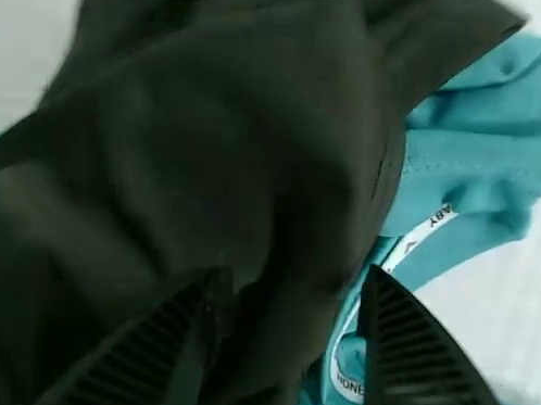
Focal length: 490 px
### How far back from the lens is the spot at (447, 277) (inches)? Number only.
6.9

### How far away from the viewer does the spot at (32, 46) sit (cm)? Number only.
18.5

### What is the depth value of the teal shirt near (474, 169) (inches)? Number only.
5.6

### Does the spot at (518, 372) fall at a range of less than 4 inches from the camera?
Nope

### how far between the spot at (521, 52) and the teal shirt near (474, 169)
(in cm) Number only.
3.6

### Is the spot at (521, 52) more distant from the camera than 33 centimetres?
Nope

